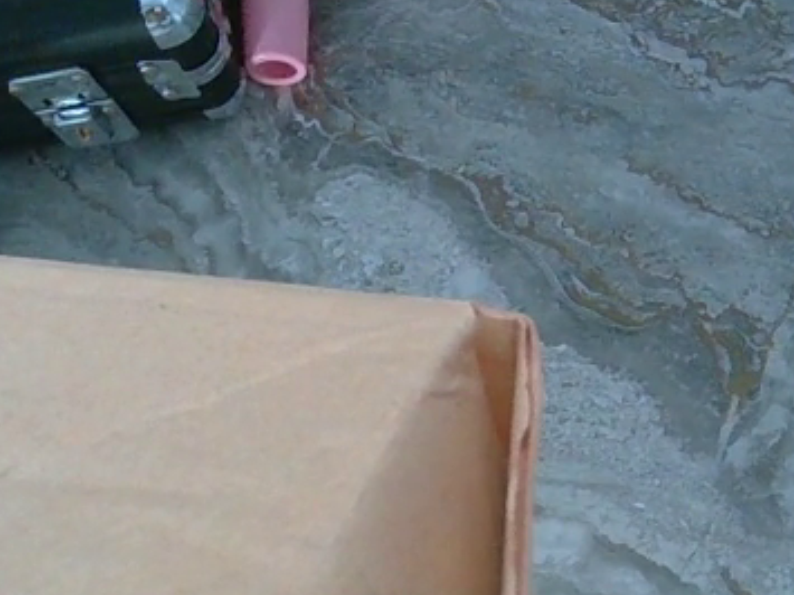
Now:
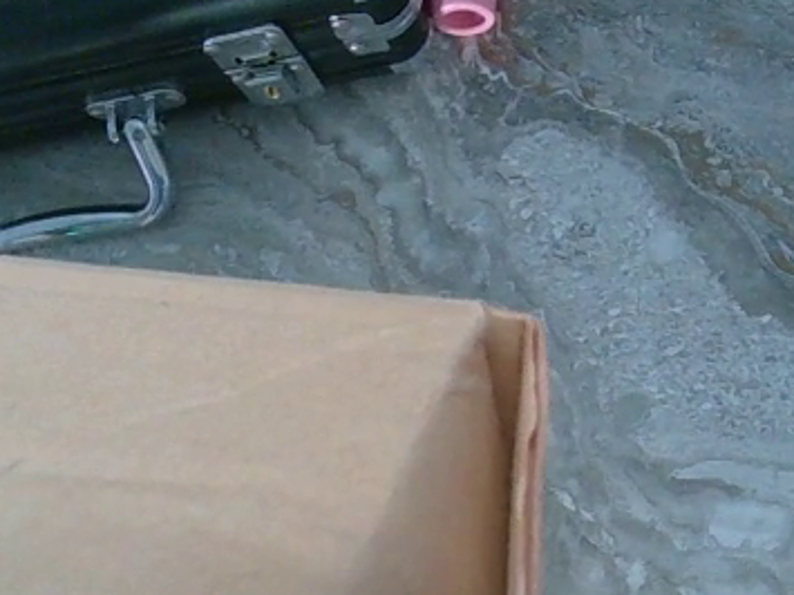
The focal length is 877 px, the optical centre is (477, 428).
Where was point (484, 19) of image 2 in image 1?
[296, 70]
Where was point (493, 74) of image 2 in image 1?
[306, 122]
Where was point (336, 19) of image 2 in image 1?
[144, 64]
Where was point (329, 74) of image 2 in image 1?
[144, 118]
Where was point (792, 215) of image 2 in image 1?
[584, 253]
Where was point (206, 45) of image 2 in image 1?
[12, 85]
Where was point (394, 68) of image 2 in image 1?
[208, 114]
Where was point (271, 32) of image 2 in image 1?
[78, 75]
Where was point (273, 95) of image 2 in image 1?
[85, 136]
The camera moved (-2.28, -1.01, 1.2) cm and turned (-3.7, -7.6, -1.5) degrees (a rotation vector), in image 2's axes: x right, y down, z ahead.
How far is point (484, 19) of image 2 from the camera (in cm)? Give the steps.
In image 1: (296, 70)
Lens distortion: small
With the camera's turn undone = (296, 70) rotated by (3.7, 7.6, 1.5) degrees = (421, 6)
Disparity in x = 421 - 484 = -63 px
Pixels from centre = 421 - 477 = -56 px
Depth = (focal length * move right - pixels from centre * move ahead) / disparity = (877 * (-2.28) - (-56) * 1.2) / (-63) = (-1999.56 - (-67.2)) / (-63) = -1932.36 / (-63) = 30.7 cm
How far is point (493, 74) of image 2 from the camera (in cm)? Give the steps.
In image 1: (306, 122)
Lens distortion: small
With the camera's turn undone = (306, 122) rotated by (3.7, 7.6, 1.5) degrees = (430, 60)
Disparity in x = 430 - 493 = -63 px
Pixels from centre = 430 - 477 = -47 px
Depth = (focal length * move right - pixels from centre * move ahead) / disparity = (877 * (-2.28) - (-47) * 1.2) / (-63) = (-1999.56 - (-56.4)) / (-63) = -1943.16 / (-63) = 30.8 cm
